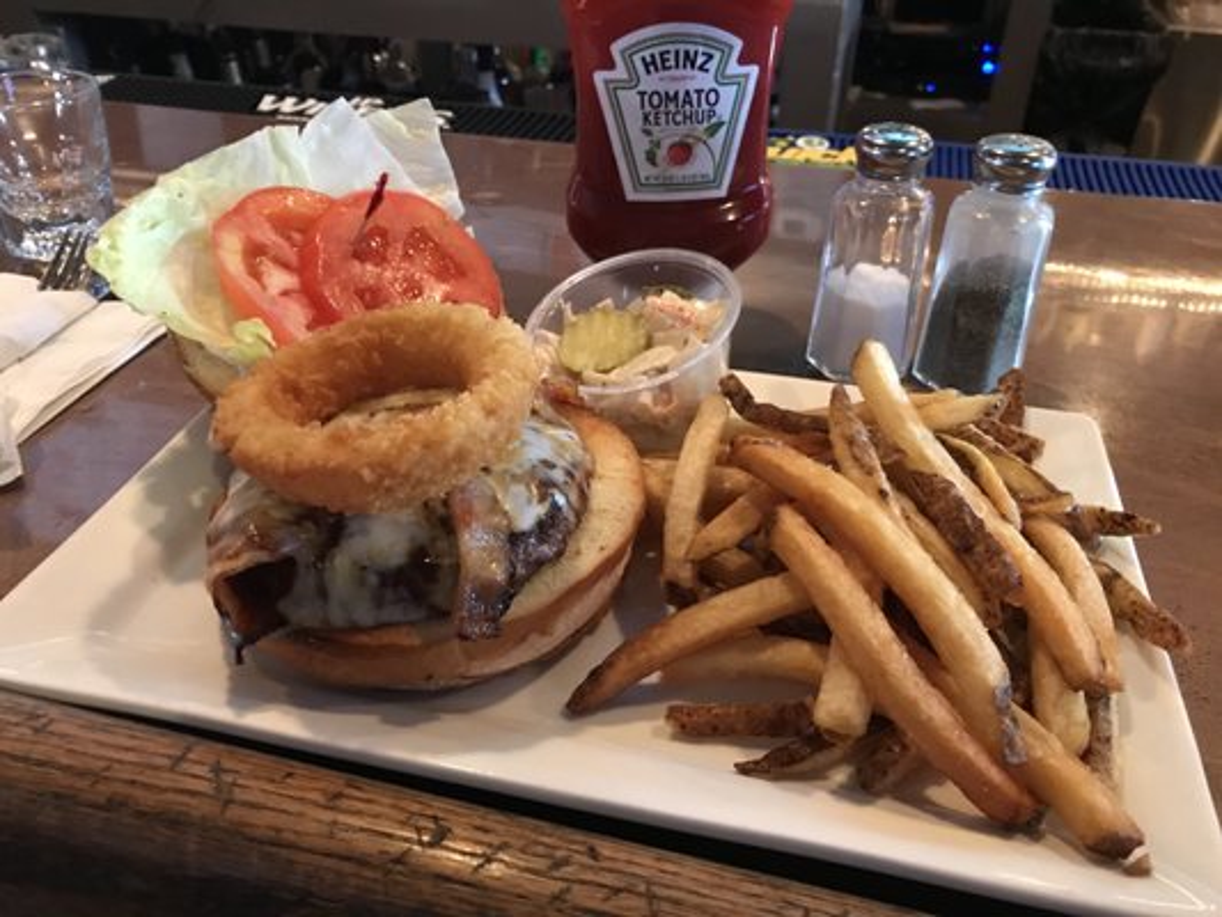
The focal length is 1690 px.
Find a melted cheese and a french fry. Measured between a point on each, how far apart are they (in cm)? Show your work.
Melted cheese: pixel (402, 539), depth ≈ 46.0 cm
French fry: pixel (1032, 567), depth ≈ 46.0 cm
Difference across the image ≈ 17.1 cm
Depth difference = 46.0 - 46.0 = 0.0 cm
Straight-line distance = √(difference across the image² + depth difference²) = √(17.1² + 0.0²) = 17.1 cm
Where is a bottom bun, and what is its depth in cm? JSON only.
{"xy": [530, 610], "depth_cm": 46.8}
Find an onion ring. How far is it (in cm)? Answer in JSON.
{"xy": [393, 441], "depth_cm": 44.5}
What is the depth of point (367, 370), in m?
0.49
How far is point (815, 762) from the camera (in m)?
0.44
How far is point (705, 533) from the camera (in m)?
0.49
